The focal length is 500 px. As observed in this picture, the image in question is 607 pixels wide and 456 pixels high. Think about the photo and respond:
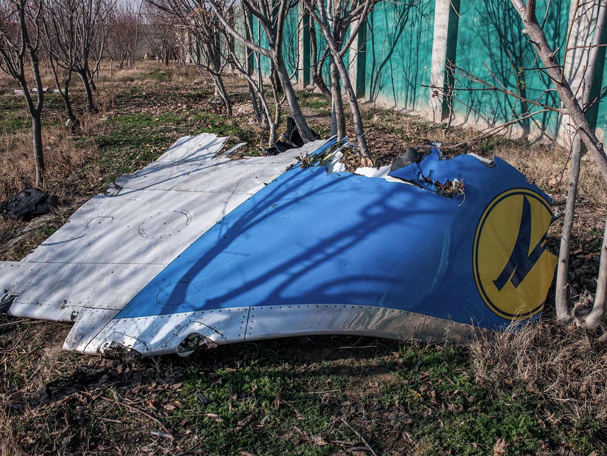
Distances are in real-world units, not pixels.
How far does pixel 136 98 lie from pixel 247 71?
311 inches

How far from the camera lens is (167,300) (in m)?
3.58

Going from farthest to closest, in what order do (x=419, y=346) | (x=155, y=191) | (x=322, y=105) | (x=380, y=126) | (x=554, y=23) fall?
(x=322, y=105)
(x=380, y=126)
(x=554, y=23)
(x=155, y=191)
(x=419, y=346)

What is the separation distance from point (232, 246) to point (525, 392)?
2.30 meters

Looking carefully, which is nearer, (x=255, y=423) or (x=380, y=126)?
(x=255, y=423)

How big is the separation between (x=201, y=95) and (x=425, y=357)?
1483cm

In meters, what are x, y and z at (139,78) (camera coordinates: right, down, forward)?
(-7.41, -6.72, 22.78)

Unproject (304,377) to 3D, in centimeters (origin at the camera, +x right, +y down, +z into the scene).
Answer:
(1, 102, 343)

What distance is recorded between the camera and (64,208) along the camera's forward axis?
21.1ft

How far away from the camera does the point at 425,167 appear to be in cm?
411

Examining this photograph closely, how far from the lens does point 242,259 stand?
370cm

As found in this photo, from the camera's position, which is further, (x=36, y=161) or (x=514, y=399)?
(x=36, y=161)

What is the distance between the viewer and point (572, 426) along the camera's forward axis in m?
3.05

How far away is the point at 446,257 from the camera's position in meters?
3.63

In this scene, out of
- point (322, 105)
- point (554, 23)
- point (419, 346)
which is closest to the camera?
point (419, 346)

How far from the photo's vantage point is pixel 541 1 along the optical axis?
8139 millimetres

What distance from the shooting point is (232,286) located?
3541 mm

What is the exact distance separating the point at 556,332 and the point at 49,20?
16643mm

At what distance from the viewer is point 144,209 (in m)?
4.78

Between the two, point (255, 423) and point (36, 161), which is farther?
point (36, 161)

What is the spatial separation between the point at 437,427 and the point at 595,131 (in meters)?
6.68

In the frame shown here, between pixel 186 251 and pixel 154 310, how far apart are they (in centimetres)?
59

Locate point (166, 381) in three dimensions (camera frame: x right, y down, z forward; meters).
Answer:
(-0.92, 1.03, 3.41)
